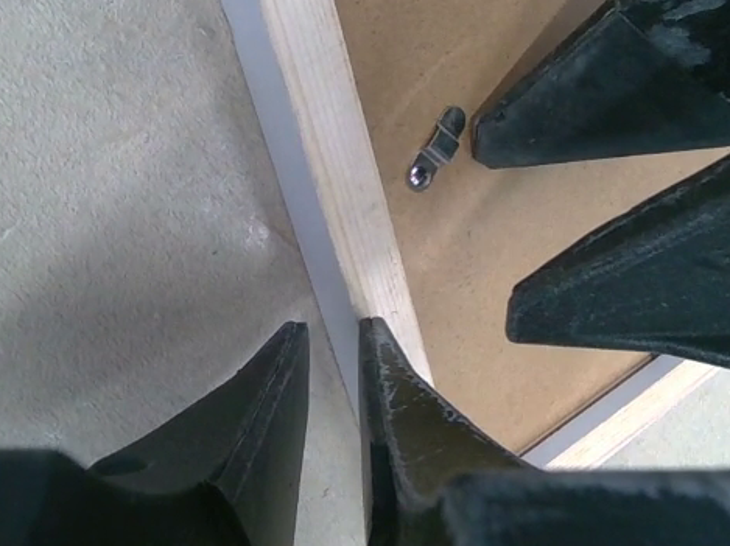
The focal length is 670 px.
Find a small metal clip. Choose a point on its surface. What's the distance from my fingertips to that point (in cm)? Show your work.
Where the fingertips would meet: pixel (334, 334), depth ≈ 14.8 cm
Small metal clip: pixel (435, 156), depth ≈ 16.2 cm
Forward = object depth − fingertip depth = 16.2 − 14.8 = 1.4 cm
Right of the fingertips ≈ 2.4 cm
Down from the fingertips ≈ -4.1 cm
Total distance = √(forward² + right² + down²) = √(1.4² + 2.4² + (-4.1)²) = 5.0 cm
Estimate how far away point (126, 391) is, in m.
0.146
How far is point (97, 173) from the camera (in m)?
0.133
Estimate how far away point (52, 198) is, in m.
0.130
